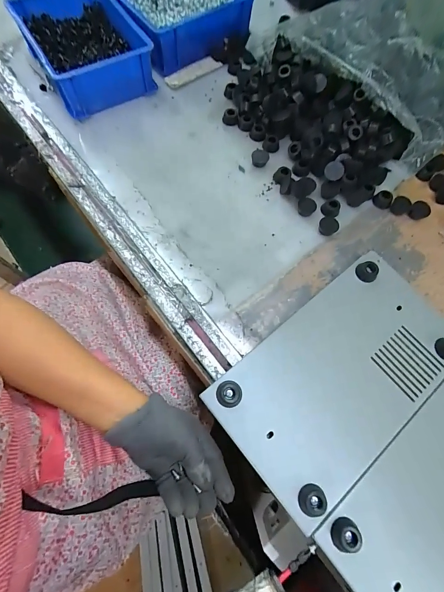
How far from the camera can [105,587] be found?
0.61 metres

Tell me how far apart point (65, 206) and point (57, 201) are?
4.1 cm

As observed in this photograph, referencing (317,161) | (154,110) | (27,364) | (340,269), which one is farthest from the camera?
(154,110)

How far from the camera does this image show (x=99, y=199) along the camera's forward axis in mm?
387

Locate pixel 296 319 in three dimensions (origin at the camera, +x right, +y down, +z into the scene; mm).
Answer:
(82, 26, 323)

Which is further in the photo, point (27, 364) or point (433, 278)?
point (433, 278)

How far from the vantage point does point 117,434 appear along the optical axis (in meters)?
0.29

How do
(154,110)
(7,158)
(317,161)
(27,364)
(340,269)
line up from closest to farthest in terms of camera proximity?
(27,364) → (340,269) → (317,161) → (154,110) → (7,158)

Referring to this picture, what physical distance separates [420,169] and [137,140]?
0.41m

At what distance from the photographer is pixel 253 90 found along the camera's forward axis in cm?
43.8

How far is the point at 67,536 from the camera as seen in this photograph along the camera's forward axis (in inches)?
11.54

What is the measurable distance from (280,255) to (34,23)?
49.9 centimetres

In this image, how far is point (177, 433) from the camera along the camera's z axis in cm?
30.2

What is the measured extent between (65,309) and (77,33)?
431 millimetres

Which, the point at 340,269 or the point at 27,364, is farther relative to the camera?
the point at 340,269

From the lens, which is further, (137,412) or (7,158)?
(7,158)

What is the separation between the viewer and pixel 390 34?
0.40 metres

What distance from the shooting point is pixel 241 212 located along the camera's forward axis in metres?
0.40

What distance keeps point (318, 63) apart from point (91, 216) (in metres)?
0.39

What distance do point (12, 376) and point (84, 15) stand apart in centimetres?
54.3

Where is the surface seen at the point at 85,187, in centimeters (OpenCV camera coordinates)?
(-18.3, -14.5, 39.0)

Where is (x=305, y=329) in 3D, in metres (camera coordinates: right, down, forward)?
(0.092, 0.037, 0.321)

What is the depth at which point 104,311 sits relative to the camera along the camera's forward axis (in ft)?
1.36
